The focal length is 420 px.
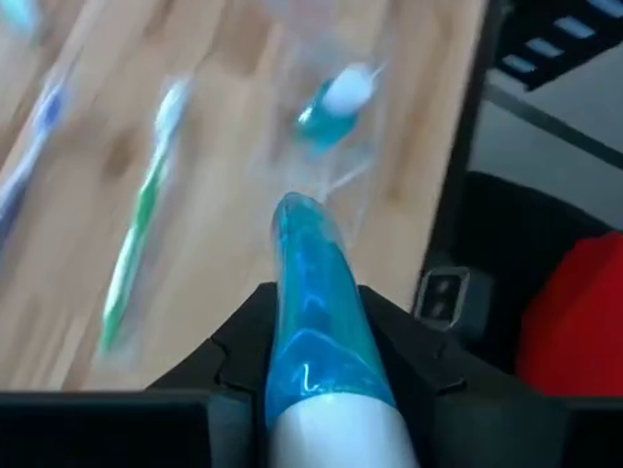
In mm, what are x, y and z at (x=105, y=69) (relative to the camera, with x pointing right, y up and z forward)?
(-150, 120, 293)

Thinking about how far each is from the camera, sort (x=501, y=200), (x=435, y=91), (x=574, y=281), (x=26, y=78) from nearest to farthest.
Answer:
(x=26, y=78) < (x=435, y=91) < (x=574, y=281) < (x=501, y=200)

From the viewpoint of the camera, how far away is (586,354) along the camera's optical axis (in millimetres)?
573

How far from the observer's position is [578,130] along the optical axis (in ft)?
5.431

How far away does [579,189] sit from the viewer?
161.1cm

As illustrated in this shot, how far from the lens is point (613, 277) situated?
1.976 feet

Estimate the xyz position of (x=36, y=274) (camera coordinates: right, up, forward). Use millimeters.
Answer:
(-179, -27, 258)

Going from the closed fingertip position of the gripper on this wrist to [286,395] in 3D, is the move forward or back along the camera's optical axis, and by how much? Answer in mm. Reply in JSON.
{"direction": "back", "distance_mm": 45}

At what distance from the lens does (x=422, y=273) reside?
35.8cm

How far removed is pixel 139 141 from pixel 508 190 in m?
0.656

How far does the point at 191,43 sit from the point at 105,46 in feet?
0.207

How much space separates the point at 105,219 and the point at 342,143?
19.2cm

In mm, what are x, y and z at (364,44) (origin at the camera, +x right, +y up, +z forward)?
(45, 166, 373)

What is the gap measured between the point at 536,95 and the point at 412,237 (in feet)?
5.057

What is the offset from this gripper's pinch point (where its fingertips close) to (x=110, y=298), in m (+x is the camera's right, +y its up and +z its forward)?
(-0.134, -0.023, 0.159)

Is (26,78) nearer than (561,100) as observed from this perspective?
Yes

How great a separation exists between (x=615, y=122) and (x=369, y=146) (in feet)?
5.967

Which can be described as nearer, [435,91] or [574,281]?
[435,91]

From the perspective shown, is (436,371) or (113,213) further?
(113,213)

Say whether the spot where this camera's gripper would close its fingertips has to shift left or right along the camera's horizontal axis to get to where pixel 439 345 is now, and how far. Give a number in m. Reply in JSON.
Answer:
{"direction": "right", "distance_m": 0.021}

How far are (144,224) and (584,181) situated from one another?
1.761 metres

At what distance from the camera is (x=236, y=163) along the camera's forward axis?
0.317m

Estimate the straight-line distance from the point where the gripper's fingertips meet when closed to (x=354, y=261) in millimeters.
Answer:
231

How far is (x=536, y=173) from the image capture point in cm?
155.2

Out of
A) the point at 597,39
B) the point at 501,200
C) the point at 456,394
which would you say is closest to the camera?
the point at 456,394

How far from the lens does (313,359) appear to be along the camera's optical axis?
6.8cm

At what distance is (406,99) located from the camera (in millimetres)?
380
